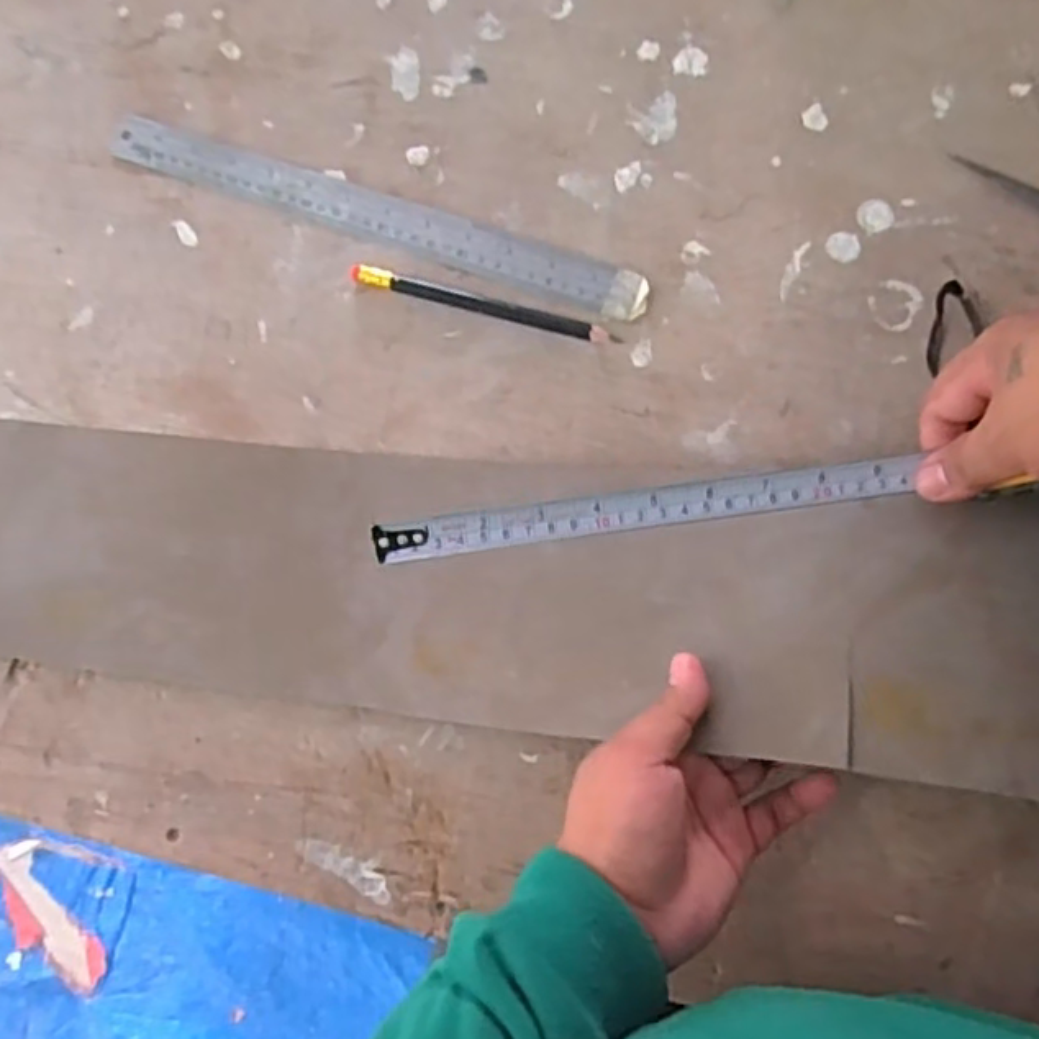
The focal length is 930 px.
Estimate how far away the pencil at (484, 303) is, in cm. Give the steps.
Opposite edges: (350, 272), (617, 338)
True size parallel to the image plane: about 15.2 cm
Apparent size = sqrt((617 - 350)^2 + (338 - 272)^2) = 275 px
Depth = focal length * true size / apparent size = 930 * 15.2 / 275 = 51.4 cm
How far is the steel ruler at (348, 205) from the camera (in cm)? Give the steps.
Opposite edges: (115, 131), (648, 304)
True size parallel to the image plane: about 32.2 cm
Apparent size = sqrt((648 - 115)^2 + (304 - 131)^2) = 560 px
Depth = focal length * true size / apparent size = 930 * 32.2 / 560 = 53.5 cm
